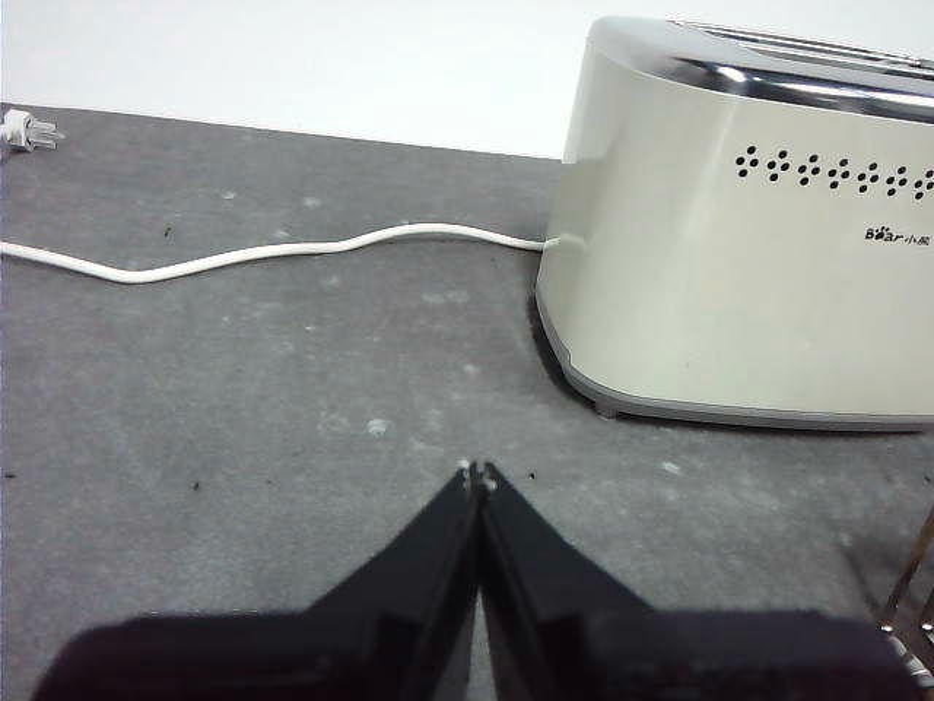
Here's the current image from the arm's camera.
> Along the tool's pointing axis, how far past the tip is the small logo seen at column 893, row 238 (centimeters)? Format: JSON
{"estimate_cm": 17.7}
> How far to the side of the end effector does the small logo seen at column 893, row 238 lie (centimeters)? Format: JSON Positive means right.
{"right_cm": 18.3}
